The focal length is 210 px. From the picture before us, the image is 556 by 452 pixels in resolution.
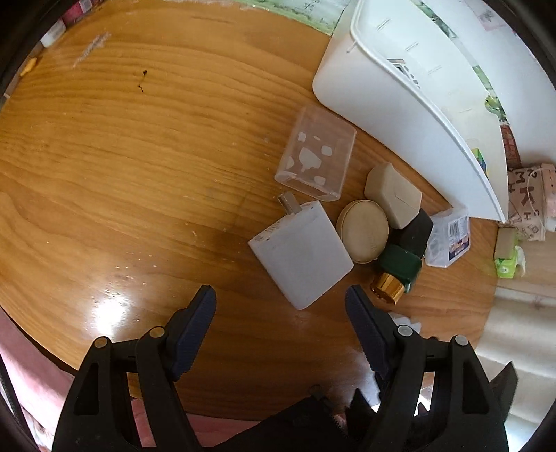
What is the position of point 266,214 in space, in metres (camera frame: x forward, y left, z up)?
(0.152, 0.008, 0.013)

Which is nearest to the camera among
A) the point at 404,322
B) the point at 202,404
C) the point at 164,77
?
the point at 164,77

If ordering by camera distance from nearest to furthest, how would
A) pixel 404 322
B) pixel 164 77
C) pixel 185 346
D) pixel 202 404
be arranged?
1. pixel 185 346
2. pixel 164 77
3. pixel 202 404
4. pixel 404 322

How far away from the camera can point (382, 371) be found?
61mm

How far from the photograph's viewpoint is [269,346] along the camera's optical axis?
15.8 cm

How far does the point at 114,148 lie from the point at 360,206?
19.5cm

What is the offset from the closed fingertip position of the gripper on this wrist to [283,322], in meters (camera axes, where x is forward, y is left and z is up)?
(0.030, -0.004, -0.037)

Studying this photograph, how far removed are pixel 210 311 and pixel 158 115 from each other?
141 millimetres

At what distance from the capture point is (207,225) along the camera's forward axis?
0.141 metres

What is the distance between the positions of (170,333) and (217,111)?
5.79 inches

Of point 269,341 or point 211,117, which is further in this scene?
point 269,341

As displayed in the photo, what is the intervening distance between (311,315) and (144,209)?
15.4 centimetres

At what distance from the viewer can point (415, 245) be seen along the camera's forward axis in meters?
0.169

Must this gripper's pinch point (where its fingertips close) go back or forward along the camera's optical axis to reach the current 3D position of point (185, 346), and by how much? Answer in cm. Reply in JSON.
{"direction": "back", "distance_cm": 6.0}

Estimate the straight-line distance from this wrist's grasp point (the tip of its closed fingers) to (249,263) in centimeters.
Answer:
3.1

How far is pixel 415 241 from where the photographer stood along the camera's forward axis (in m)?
0.169

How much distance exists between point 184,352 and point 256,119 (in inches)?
6.12

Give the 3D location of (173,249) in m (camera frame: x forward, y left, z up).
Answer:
(0.134, 0.072, -0.012)

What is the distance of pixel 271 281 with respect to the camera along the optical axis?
0.512 ft

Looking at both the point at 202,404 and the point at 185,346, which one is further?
the point at 202,404

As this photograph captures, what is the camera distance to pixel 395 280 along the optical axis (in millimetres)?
151

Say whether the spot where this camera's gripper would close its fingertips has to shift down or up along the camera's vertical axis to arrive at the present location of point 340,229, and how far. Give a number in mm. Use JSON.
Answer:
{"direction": "up", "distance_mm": 37}

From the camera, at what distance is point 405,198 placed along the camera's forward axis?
0.164 metres

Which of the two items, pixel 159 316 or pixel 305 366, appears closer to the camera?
pixel 159 316

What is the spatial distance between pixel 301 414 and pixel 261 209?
0.213m

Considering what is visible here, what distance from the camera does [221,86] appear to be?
13.6cm

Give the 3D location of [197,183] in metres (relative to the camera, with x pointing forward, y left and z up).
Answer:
(0.137, 0.056, 0.034)
